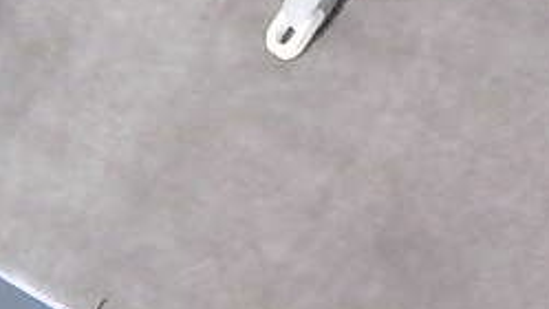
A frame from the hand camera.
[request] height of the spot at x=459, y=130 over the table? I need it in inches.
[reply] 0 in
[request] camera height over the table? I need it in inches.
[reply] 13 in
